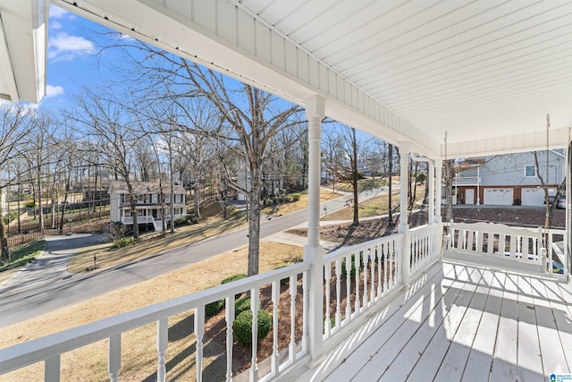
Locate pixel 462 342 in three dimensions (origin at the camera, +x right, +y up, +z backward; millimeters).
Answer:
(1669, -1428, -2291)

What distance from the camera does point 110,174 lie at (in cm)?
1160

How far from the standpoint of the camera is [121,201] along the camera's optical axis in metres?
14.7

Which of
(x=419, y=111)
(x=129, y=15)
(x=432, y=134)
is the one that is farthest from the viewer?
(x=432, y=134)

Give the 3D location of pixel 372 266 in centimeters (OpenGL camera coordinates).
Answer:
(106, -92, -297)

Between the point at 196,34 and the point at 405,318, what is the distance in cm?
328

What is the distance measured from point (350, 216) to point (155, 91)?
34.4 feet

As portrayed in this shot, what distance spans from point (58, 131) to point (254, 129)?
19.6 ft

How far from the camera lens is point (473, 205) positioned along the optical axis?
1582 cm

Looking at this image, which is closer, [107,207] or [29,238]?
[29,238]

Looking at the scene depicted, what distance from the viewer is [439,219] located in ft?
17.3

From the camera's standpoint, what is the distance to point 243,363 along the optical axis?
130 inches

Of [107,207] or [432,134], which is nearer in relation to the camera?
[432,134]

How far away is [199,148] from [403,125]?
14.3 ft

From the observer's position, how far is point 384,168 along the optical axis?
11.8m

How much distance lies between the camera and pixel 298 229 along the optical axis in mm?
12211

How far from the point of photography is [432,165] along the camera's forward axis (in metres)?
5.57

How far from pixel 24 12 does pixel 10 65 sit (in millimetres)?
528

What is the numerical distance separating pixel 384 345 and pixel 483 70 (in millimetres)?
2708

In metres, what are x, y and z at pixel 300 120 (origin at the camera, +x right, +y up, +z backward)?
(0.35, 1.67, -5.75)

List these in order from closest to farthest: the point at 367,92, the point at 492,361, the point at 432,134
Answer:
the point at 492,361
the point at 367,92
the point at 432,134

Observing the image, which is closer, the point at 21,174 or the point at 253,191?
the point at 253,191

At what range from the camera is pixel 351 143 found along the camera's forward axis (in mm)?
10758
